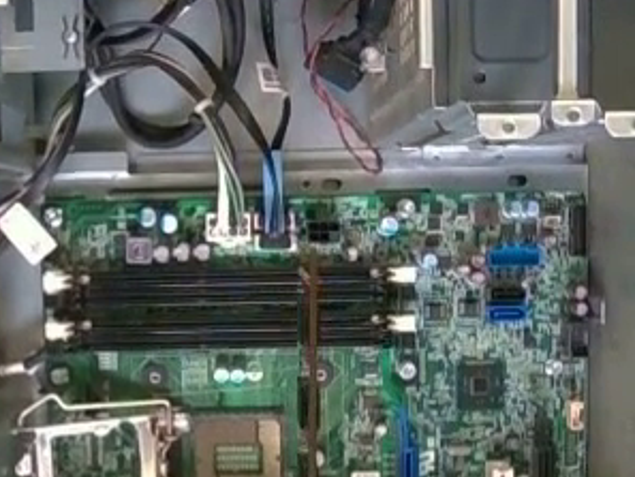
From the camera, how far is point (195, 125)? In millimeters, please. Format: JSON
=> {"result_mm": 368}
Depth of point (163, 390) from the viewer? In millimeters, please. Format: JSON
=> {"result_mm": 376}
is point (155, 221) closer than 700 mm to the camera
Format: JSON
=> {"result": true}
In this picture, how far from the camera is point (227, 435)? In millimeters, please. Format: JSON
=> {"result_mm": 377}
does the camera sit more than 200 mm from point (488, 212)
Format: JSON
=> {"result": true}
